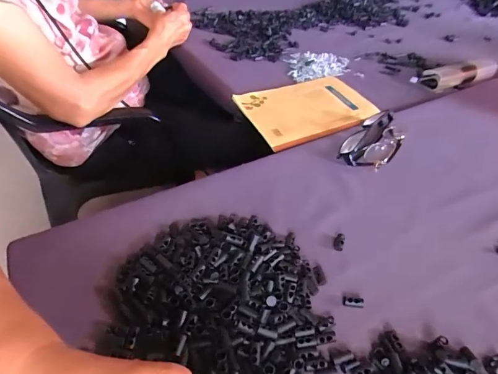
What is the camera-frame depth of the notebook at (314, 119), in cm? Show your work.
Opposite edges: (232, 96), (379, 110)
Real span parallel to the image plane ≈ 24.4 cm
Apparent span = sqrt((379 - 232)^2 + (110 - 96)^2) = 148 px
Focal length ≈ 350 px
Depth = focal length * real span / apparent span = 350 * 24.4 / 148 = 57.7 cm
